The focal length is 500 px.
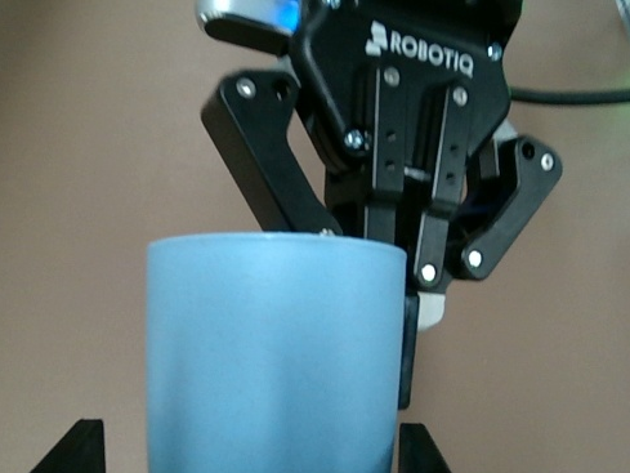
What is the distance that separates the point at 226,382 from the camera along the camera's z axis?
109 mm

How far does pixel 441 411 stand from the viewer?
458mm

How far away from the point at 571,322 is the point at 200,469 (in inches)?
20.16

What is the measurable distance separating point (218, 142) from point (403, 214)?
0.06 metres

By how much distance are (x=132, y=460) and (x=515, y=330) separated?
1.248ft

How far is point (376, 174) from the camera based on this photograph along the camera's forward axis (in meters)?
0.15

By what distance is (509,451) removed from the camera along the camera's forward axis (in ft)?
1.49

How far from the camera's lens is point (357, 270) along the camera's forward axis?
0.12 m

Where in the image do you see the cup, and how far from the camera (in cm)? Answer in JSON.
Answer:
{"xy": [275, 386], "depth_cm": 10.9}

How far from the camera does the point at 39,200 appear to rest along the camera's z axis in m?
0.48

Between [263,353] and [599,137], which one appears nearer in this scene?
[263,353]

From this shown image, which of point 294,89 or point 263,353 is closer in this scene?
point 263,353

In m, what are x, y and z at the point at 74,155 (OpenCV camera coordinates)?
(-0.255, -0.086, 0.513)

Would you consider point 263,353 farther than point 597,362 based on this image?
No

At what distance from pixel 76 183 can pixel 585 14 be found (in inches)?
30.98

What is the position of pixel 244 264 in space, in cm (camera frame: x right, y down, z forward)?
(-1.6, 0.6, 11.0)

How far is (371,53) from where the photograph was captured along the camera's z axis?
0.533 feet

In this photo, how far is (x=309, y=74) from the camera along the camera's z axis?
15.5 cm
